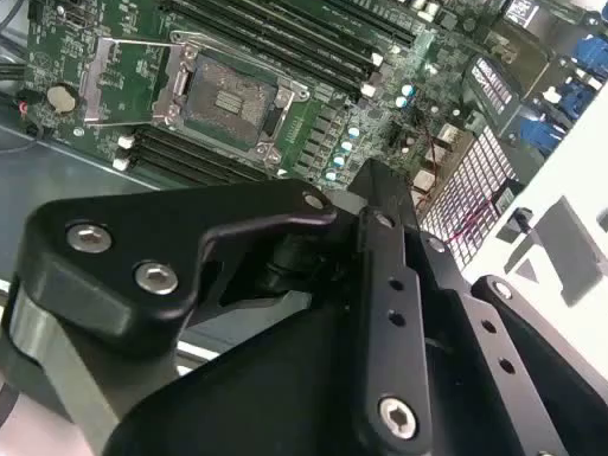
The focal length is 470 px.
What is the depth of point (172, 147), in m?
0.36
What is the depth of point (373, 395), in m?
0.07
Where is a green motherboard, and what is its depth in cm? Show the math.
Location: (198, 57)
Opposite edges: (27, 64), (468, 64)
Apparent size = 468 - 27 = 441 px
Real size ≈ 31.6 cm
Depth = focal length × real size / apparent size = 470 × 31.6 / 441 = 33.7 cm
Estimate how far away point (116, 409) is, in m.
0.06
